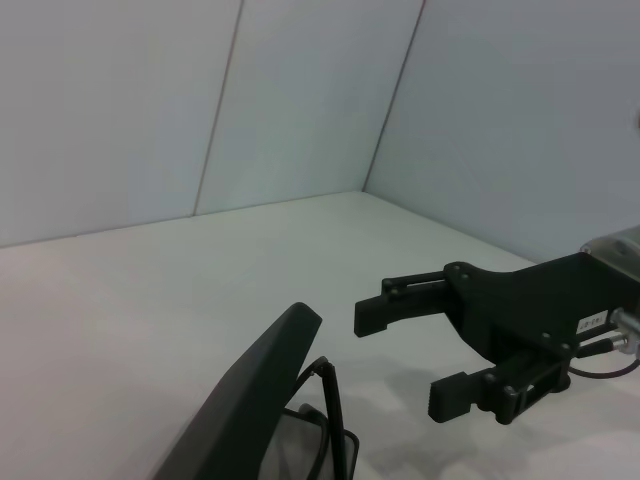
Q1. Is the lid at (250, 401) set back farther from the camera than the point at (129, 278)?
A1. no

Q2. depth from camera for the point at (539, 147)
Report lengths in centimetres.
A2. The point at (539, 147) sits about 80.7cm away.

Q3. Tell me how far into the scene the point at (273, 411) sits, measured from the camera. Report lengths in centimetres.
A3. Depth: 22.0cm.

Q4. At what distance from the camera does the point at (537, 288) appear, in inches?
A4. It's 11.9in away.

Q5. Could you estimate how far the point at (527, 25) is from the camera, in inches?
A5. It's roughly 31.0in from the lens.

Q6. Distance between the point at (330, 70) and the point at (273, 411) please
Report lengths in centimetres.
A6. roughly 55.5cm

